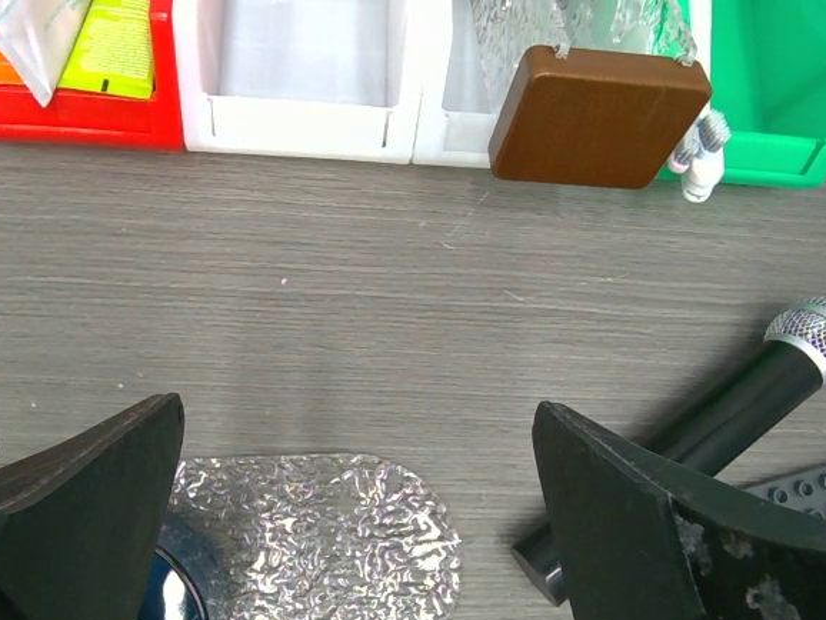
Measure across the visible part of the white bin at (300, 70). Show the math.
Physical size ≈ 12.0 cm
Opposite edges: (179, 81), (422, 81)
Apparent size = 422 - 179 = 243 px
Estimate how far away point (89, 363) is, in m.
0.327
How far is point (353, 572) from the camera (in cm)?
32.0
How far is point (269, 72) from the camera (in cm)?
36.4
